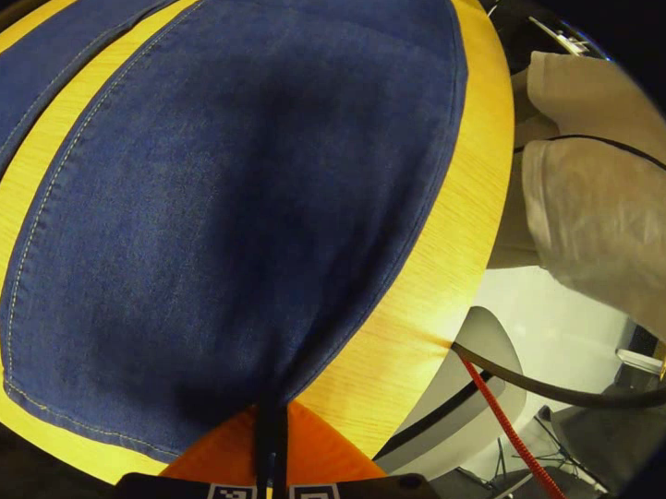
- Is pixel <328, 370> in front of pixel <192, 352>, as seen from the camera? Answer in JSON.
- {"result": false}
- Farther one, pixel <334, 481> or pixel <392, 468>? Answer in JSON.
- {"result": "pixel <392, 468>"}
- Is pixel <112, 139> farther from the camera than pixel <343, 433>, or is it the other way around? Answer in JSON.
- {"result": "pixel <343, 433>"}
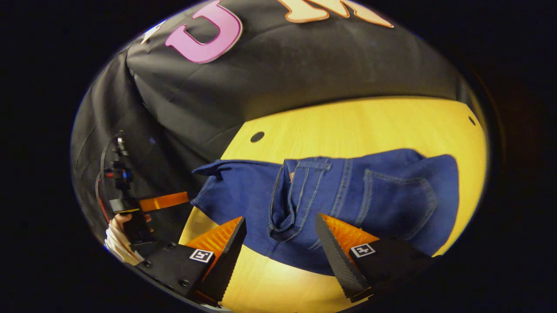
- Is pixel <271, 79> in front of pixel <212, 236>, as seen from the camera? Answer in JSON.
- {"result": false}
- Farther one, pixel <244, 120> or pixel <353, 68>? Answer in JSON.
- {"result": "pixel <244, 120>"}
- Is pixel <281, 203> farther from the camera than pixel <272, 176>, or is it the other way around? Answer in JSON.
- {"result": "pixel <272, 176>"}
